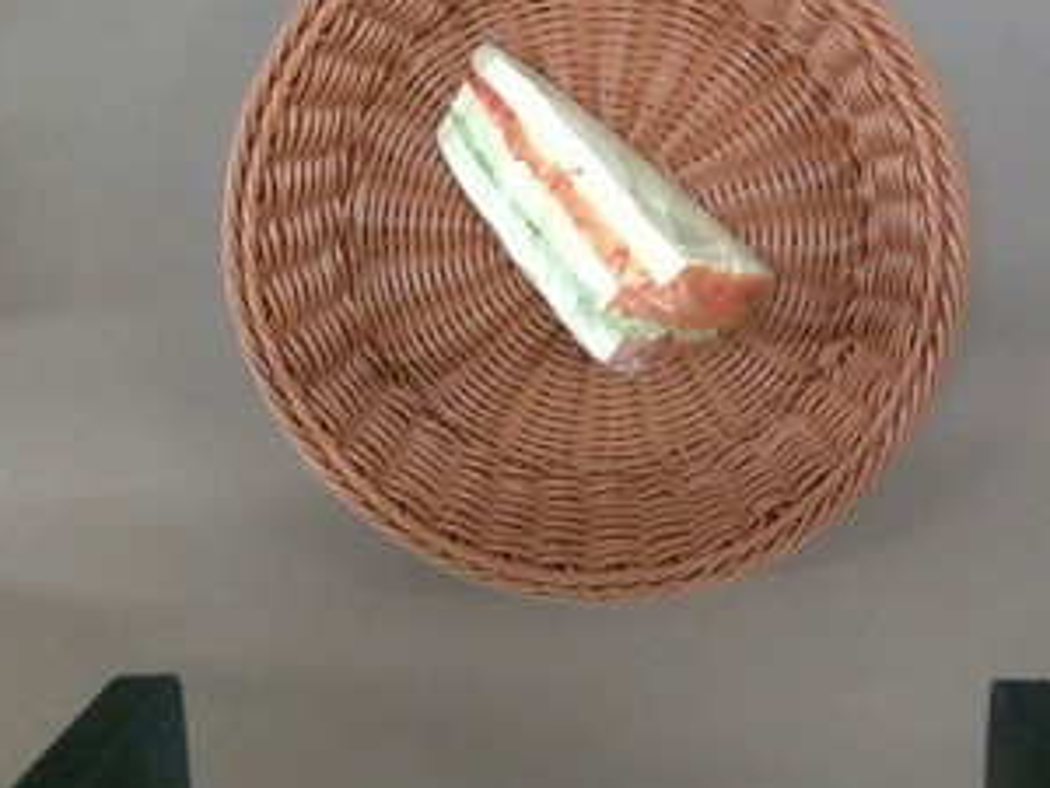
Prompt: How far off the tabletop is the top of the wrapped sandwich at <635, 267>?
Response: 13.1 centimeters

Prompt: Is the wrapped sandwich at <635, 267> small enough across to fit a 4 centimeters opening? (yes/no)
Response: no

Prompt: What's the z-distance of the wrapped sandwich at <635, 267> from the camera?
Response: 46.4 centimeters

